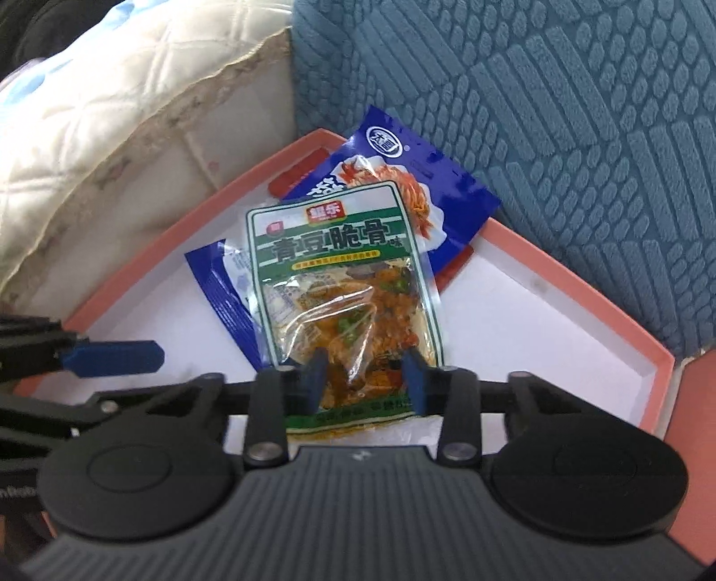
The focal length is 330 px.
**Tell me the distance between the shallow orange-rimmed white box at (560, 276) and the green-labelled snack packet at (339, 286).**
around 5.2 inches

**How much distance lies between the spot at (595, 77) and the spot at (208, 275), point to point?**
around 9.5 inches

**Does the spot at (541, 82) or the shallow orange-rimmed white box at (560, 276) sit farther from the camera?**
the shallow orange-rimmed white box at (560, 276)

